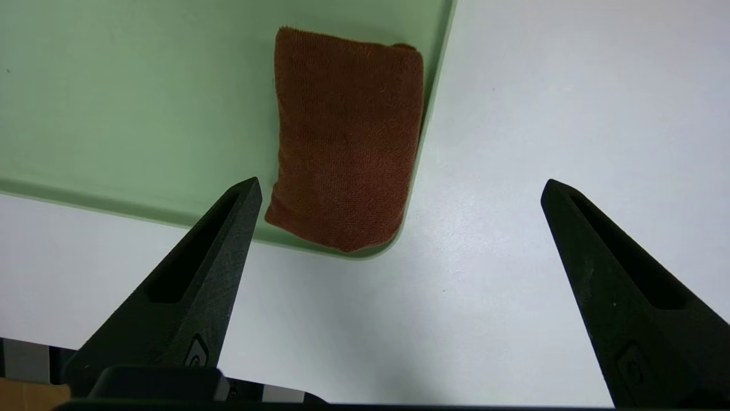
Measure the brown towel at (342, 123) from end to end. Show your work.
Actual size ≈ 11.7 cm
Opposite edges: (327, 245), (353, 41)
Size in pixels = √((353 - 327)² + (245 - 41)²) = 206 px
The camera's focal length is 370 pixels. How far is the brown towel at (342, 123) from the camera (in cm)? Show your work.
Depth = focal length × actual size / size in pixels = 370 × 11.7 / 206 = 21.0 cm
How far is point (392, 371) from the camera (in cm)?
32.2
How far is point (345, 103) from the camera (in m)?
0.199
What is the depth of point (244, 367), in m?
0.324
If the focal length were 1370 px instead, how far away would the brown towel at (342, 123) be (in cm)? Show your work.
Depth = focal length × actual size / size in pixels = 1370 × 11.7 / 206 = 77.8 cm
